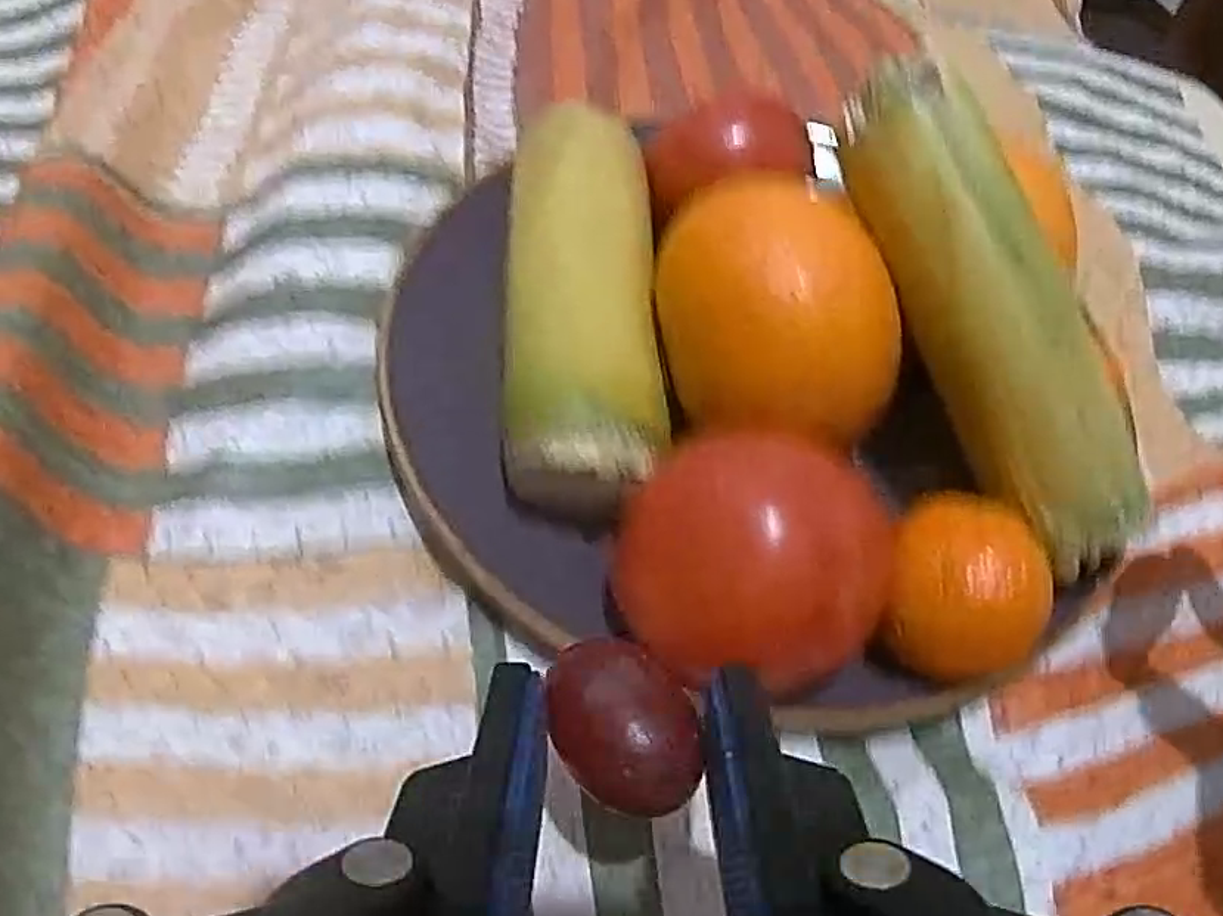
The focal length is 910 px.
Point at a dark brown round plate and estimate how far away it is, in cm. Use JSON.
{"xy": [534, 565], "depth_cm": 18.0}
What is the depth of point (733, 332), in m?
0.172
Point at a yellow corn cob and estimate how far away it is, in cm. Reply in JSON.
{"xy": [993, 311], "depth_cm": 16.8}
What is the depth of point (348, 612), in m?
0.183
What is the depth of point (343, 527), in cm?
19.3
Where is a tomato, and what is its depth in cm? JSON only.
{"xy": [756, 545], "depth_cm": 14.9}
